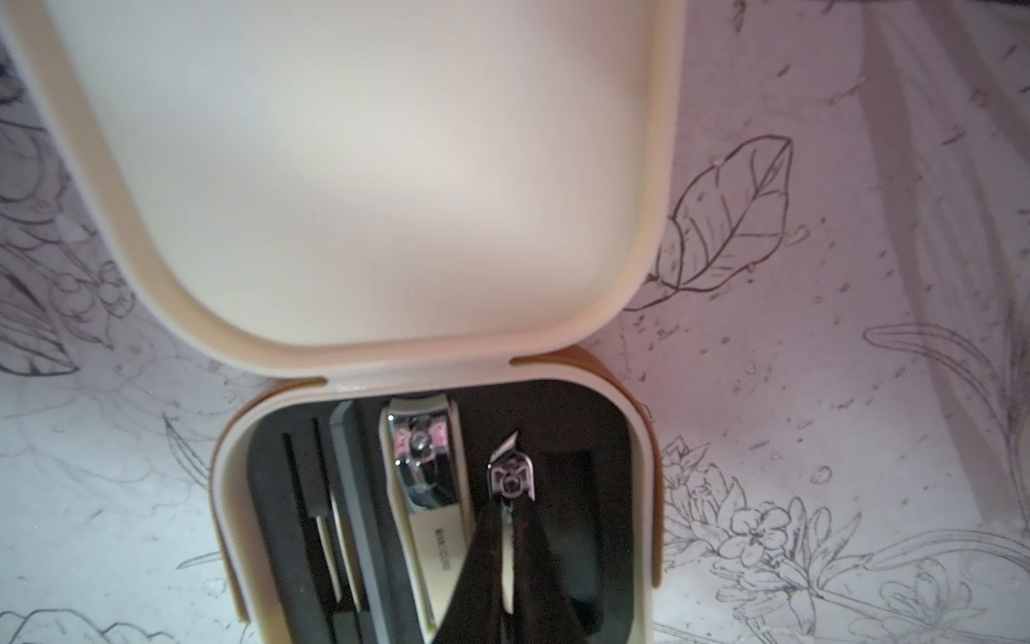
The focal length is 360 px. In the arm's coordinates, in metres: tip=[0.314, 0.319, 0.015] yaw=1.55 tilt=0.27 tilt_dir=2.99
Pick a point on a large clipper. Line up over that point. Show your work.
Large clipper: pixel (439, 550)
Going straight down, the gripper lands at: (507, 484)
Error right in the picture ≈ -0.018 m
Error up in the picture ≈ -0.005 m
Picture right, in the arm's axes = (cos(yaw), sin(yaw)) = (cos(1.55), sin(1.55)) = (0.021, 1.000)
Picture up, in the arm's axes = (-sin(yaw), cos(yaw)) = (-1.000, 0.021)
Move = error right × picture right + error up × picture up = -0.018 × (0.021, 1.000) + (-0.005) × (-1.000, 0.021) = (0.005, -0.018) m
New position = tip + move = (0.314, 0.319) + (0.005, -0.018) = (0.319, 0.301) m
Length of the move = √(0.005² + (-0.018)²) = 0.019 m
Lined up before the move (within 0.02 m)? 0.019 < 0.02, so yes
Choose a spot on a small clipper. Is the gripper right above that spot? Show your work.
Small clipper: pixel (510, 473)
Going straight down, the gripper lands at: (507, 484)
Error right in the picture ≈ 0.001 m
Error up in the picture ≈ 0.013 m
Picture right, in the arm's axes = (cos(yaw), sin(yaw)) = (cos(1.55), sin(1.55)) = (0.021, 1.000)
Picture up, in the arm's axes = (-sin(yaw), cos(yaw)) = (-1.000, 0.021)
Move = error right × picture right + error up × picture up = 0.001 × (0.021, 1.000) + 0.013 × (-1.000, 0.021) = (-0.013, 0.001) m
New position = tip + move = (0.314, 0.319) + (-0.013, 0.001) = (0.301, 0.320) m
Length of the move = √((-0.013)² + 0.001²) = 0.013 m
Lined up (within 0.02 m)? 0.013 < 0.02, so yes
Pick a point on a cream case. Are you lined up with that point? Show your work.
Cream case: pixel (228, 478)
Going straight down, the gripper lands at: (507, 484)
Error right in the picture ≈ -0.066 m
Error up in the picture ≈ 0.016 m
Picture right, in the arm's axes = (cos(yaw), sin(yaw)) = (cos(1.55), sin(1.55)) = (0.021, 1.000)
Picture up, in the arm's axes = (-sin(yaw), cos(yaw)) = (-1.000, 0.021)
Move = error right × picture right + error up × picture up = -0.066 × (0.021, 1.000) + 0.016 × (-1.000, 0.021) = (-0.017, -0.066) m
New position = tip + move = (0.314, 0.319) + (-0.017, -0.066) = (0.297, 0.253) m
Length of the move = √((-0.017)² + (-0.066)²) = 0.068 m
Lined up (within 0.02 m)? 0.068 ≥ 0.02, so no
